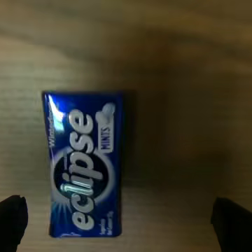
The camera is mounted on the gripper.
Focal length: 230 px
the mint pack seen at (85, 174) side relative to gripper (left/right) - left
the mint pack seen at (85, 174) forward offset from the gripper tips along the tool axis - 0.016 m
